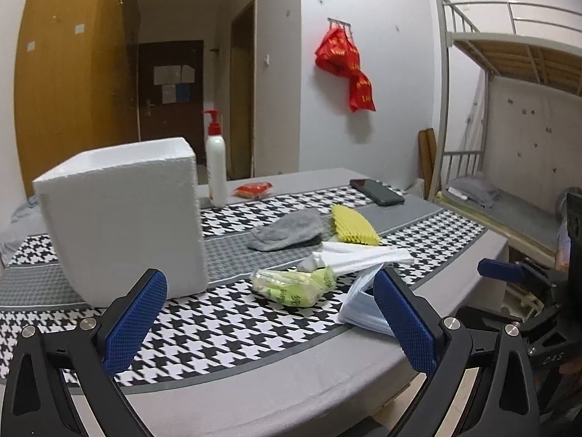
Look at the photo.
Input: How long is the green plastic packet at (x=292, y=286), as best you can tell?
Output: 0.091 m.
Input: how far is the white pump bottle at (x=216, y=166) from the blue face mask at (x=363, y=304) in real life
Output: 0.372 m.
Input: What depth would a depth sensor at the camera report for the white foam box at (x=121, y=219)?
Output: 0.209 m.
